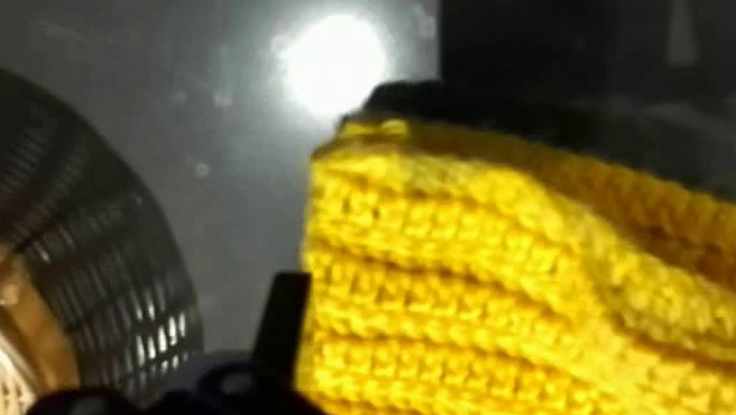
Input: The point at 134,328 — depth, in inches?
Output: 10.5
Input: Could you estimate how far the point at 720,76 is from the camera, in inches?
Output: 7.8
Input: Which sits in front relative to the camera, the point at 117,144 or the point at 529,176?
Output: point at 529,176
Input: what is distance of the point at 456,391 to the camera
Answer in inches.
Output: 8.7
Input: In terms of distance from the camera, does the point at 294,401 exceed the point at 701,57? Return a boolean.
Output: false
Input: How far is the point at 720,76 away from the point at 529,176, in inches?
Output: 2.2
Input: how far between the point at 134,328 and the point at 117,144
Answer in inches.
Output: 2.4
